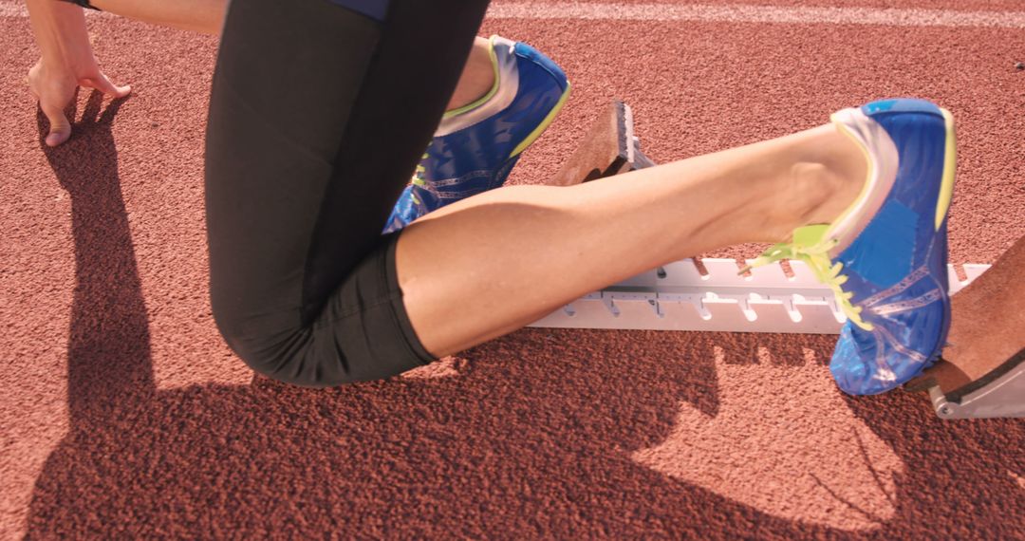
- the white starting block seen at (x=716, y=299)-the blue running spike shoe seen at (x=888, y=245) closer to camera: the blue running spike shoe
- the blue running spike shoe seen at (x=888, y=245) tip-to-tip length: 233 mm
